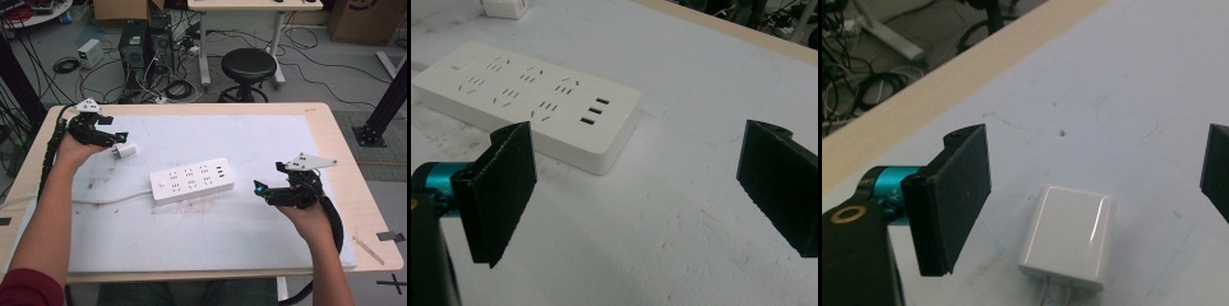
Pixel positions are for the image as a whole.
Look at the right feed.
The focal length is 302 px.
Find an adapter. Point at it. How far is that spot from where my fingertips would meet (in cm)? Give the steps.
Where the fingertips would meet: pixel (1095, 159), depth ≈ 11.4 cm
Adapter: pixel (1067, 245), depth ≈ 15.9 cm
Forward = object depth − fingertip depth = 15.9 − 11.4 = 4.5 cm
Right of the fingertips ≈ -1.1 cm
Down from the fingertips ≈ 4.9 cm
Distance = √(forward² + right² + down²) = √(4.5² + (-1.1)² + 4.9²) = 6.7 cm
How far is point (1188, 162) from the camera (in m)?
0.218
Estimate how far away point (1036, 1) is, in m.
1.469
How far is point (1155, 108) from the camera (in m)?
0.249
